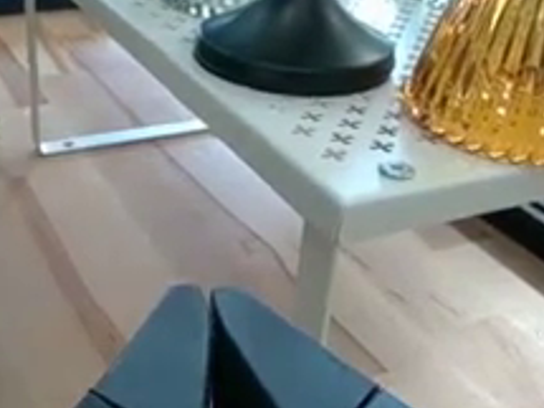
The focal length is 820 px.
- depth of point column 451, row 115: 24.2 centimeters
- depth of point column 327, row 1: 27.1 centimeters
- depth of point column 494, row 3: 23.8 centimeters
